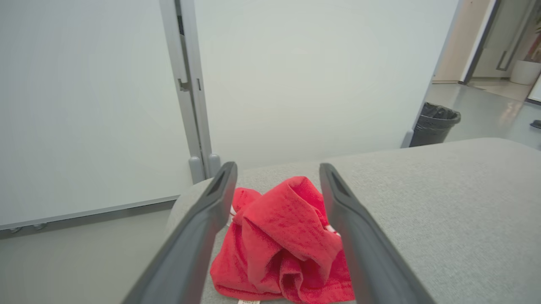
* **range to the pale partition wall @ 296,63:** 0.695 meters
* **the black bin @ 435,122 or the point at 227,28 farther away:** the black bin @ 435,122
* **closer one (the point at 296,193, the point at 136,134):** the point at 296,193
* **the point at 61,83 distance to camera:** 0.519 meters
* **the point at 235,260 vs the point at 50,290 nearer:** the point at 235,260
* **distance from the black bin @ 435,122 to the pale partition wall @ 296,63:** 0.776 meters
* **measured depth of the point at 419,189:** 0.394 meters
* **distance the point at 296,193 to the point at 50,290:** 0.836 meters
